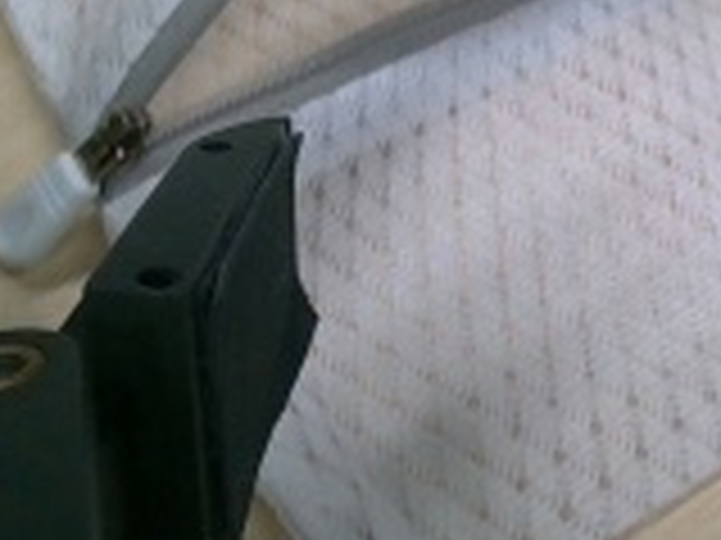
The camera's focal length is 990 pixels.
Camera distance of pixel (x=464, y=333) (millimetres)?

Approximately 142 millimetres.

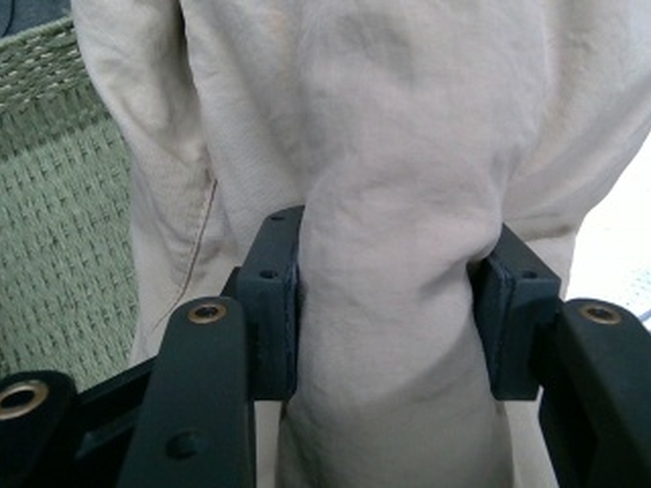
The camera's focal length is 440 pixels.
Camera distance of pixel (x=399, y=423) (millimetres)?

Approximately 79 millimetres.

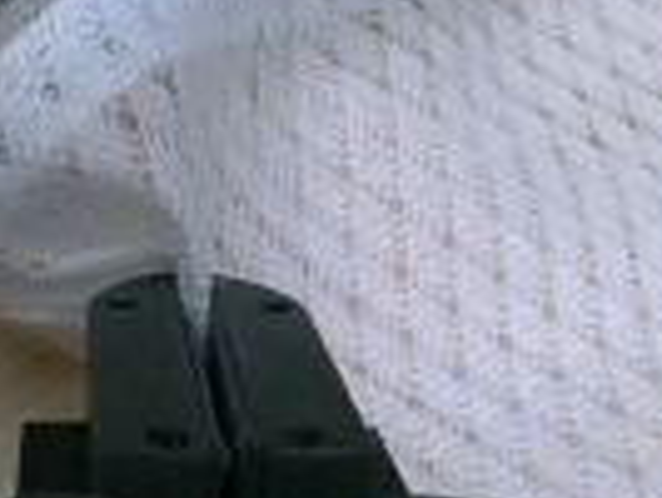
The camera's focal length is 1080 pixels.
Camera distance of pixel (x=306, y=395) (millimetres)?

Approximately 88 millimetres.

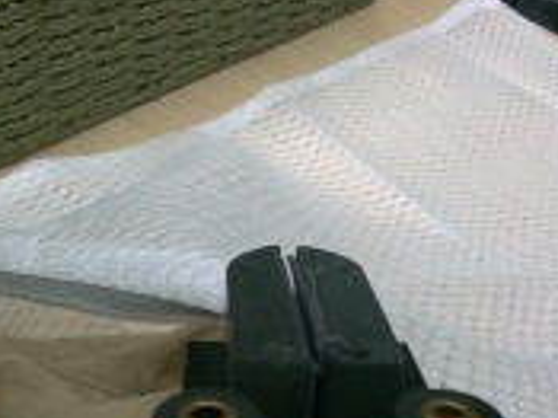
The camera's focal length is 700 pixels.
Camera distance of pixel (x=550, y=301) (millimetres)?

Approximately 307 millimetres.

